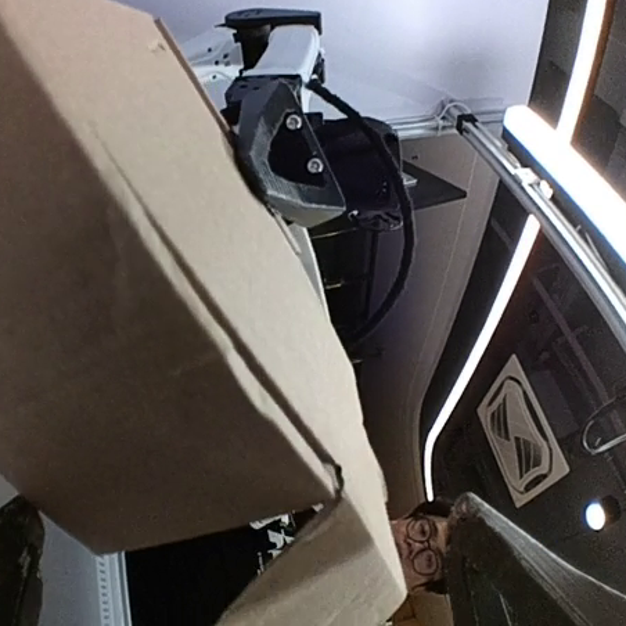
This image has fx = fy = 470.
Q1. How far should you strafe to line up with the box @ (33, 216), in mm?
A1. left by 27

